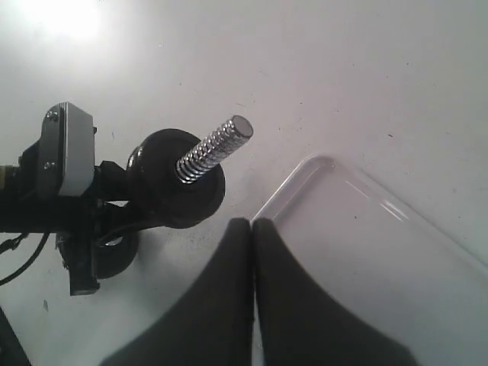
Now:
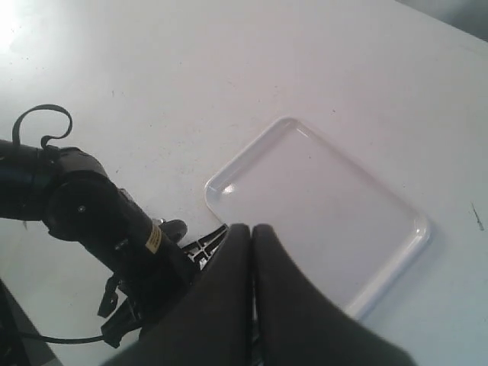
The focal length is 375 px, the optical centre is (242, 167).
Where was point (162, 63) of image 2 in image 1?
[156, 81]
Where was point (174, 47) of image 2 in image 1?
[167, 55]
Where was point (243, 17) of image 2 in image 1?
out of view
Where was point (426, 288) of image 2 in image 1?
out of view
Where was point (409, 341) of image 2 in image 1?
out of view
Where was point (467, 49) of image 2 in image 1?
out of view
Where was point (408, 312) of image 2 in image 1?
out of view
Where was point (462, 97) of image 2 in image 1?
out of view
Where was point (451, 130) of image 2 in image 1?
out of view
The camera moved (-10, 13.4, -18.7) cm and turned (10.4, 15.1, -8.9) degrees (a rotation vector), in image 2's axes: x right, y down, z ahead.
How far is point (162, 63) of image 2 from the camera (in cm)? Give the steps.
Match in image 1: (156, 81)
Lens distortion: small
Corrected for the turn = (156, 81) rotated by (-10.4, -15.1, 8.9) degrees = (58, 125)
Disparity in x = 58 − 162 = -104 px
Pixels from centre = 58 − 242 = -184 px
Depth = (focal length × move right − pixels from centre × move ahead) / disparity = (375 × (-10) − (-184) × (-18.7)) / (-104) = (-3750 − 3440.8) / (-104) = -7190.8 / (-104) = 69.1 cm
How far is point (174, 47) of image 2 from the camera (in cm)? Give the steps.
Match in image 1: (167, 55)
Lens distortion: small
Corrected for the turn = (167, 55) rotated by (-10.4, -15.1, 8.9) degrees = (76, 101)
Disparity in x = 76 − 174 = -98 px
Pixels from centre = 76 − 242 = -166 px
Depth = (focal length × move right − pixels from centre × move ahead) / disparity = (375 × (-10) − (-166) × (-18.7)) / (-98) = (-3750 − 3104.2) / (-98) = -6854.2 / (-98) = 69.9 cm
